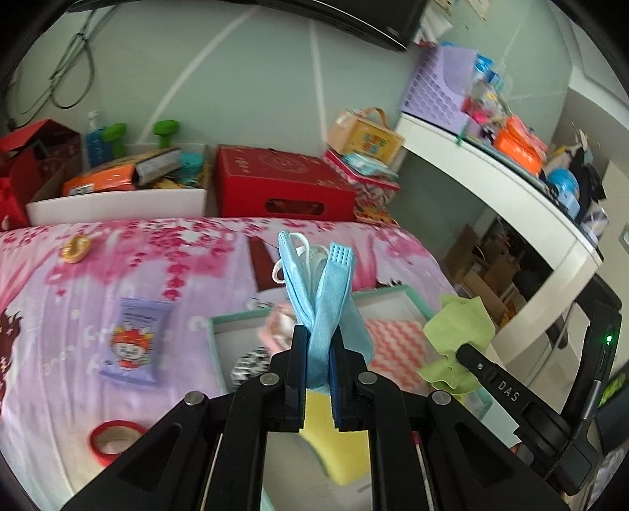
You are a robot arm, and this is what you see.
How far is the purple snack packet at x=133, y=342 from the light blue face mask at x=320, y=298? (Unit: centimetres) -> 20.0
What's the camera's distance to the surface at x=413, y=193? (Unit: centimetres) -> 105.1
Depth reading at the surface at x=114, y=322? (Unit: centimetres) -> 19.7
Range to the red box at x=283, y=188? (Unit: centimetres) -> 50.3
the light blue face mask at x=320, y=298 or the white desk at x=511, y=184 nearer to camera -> light blue face mask
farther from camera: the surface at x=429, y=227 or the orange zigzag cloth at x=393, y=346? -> surface at x=429, y=227
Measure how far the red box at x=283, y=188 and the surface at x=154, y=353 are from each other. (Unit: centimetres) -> 41.8
